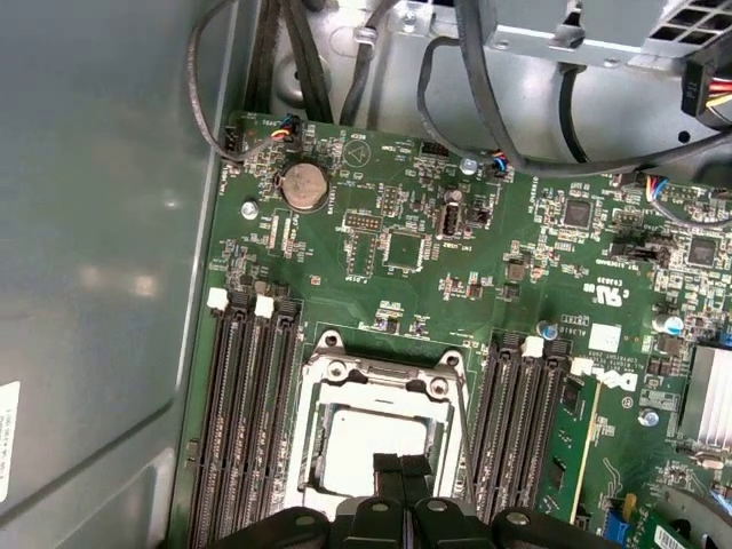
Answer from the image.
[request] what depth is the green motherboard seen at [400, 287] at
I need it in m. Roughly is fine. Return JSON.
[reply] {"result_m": 0.21}
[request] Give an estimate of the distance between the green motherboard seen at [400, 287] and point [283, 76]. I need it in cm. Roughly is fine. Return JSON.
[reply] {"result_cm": 12}
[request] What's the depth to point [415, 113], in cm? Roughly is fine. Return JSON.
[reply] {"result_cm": 22}
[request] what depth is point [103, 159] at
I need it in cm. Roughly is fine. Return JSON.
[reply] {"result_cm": 13}
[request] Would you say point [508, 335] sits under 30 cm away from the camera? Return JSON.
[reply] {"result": true}
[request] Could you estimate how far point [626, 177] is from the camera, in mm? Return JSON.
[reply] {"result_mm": 201}
